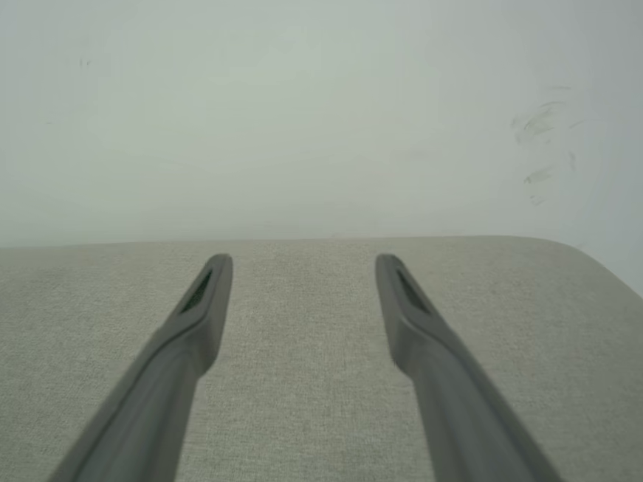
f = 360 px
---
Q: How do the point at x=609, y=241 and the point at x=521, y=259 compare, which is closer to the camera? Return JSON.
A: {"value": "point at x=521, y=259"}
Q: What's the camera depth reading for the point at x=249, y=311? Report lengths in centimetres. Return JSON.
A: {"value_cm": 36.0}
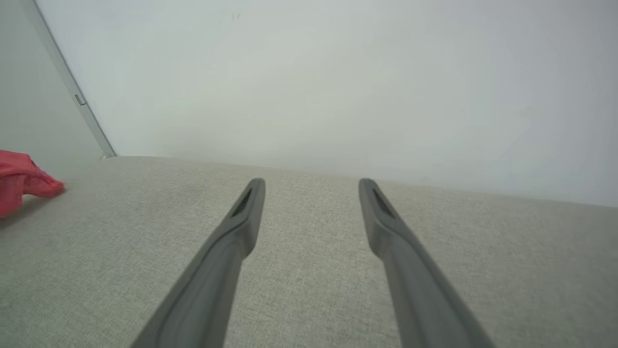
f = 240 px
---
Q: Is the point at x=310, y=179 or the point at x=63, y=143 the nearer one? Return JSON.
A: {"value": "point at x=310, y=179"}
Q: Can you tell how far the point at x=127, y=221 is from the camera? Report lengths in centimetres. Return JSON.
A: {"value_cm": 31.6}
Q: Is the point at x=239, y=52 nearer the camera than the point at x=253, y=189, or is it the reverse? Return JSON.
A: {"value": "point at x=253, y=189"}
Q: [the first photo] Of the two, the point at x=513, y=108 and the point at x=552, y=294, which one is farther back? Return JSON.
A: {"value": "point at x=513, y=108"}
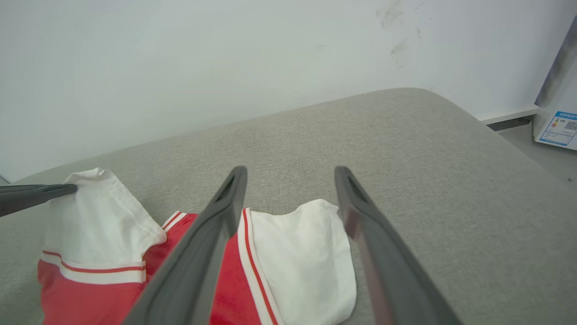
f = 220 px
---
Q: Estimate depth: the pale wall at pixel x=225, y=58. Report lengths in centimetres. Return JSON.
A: {"value_cm": 55.9}
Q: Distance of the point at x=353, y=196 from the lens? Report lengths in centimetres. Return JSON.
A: {"value_cm": 8.8}
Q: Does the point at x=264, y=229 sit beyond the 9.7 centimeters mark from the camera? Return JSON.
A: {"value": true}
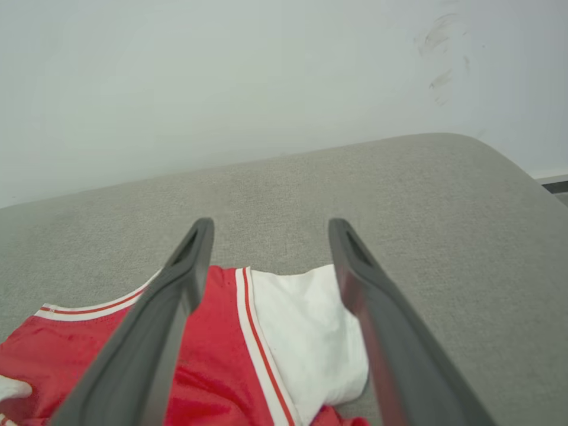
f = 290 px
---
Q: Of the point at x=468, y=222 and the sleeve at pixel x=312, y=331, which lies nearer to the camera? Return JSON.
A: {"value": "sleeve at pixel x=312, y=331"}
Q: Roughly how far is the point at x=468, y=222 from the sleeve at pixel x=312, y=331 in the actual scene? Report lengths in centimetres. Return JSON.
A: {"value_cm": 21.5}
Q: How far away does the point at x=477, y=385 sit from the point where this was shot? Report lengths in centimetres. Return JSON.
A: {"value_cm": 21.1}
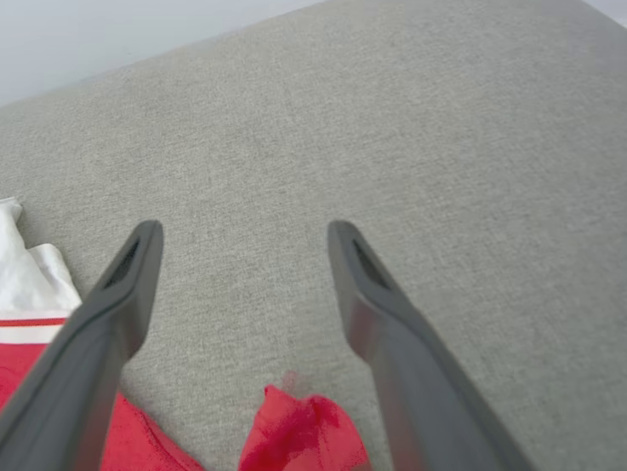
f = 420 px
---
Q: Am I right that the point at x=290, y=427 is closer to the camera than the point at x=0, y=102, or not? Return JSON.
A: {"value": true}
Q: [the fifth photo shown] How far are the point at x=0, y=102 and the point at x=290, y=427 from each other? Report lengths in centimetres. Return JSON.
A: {"value_cm": 69.0}
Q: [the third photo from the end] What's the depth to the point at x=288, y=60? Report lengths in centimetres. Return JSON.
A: {"value_cm": 57.3}
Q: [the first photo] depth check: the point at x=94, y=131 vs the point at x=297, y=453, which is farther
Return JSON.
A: {"value": "point at x=94, y=131"}
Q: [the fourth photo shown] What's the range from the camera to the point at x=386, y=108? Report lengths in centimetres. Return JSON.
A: {"value_cm": 64.0}
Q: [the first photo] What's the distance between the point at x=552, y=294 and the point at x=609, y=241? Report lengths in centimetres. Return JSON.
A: {"value_cm": 43.3}
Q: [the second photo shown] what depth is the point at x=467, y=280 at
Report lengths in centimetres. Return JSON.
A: {"value_cm": 20.6}
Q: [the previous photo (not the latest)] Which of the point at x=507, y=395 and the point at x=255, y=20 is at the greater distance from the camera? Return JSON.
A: {"value": "point at x=255, y=20"}
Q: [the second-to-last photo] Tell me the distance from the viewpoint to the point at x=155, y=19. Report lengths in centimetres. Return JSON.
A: {"value_cm": 51.2}
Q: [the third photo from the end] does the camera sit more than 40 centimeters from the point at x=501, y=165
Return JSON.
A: {"value": false}
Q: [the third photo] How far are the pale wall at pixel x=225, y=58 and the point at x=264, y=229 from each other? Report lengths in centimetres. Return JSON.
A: {"value_cm": 47.9}
